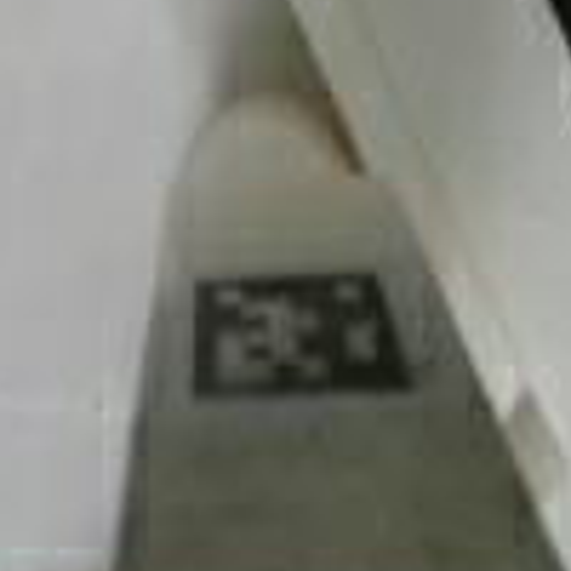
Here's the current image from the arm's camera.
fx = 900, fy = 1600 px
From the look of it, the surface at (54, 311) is 5.7 inches from the camera.
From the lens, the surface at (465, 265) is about 4.8 inches away.
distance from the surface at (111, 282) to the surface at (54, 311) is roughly 0.4 inches
